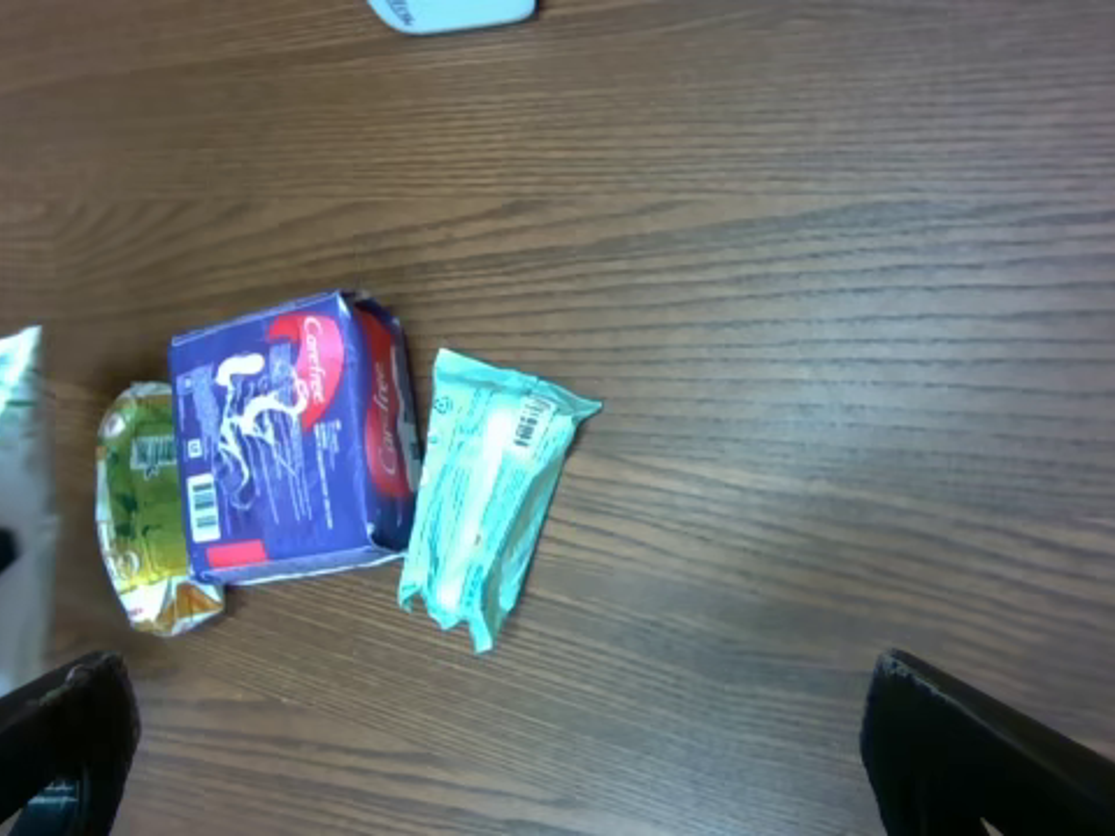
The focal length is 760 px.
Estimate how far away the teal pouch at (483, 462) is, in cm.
35.8
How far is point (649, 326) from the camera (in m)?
0.350
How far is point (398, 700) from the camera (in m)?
0.392
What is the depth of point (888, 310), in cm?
31.0
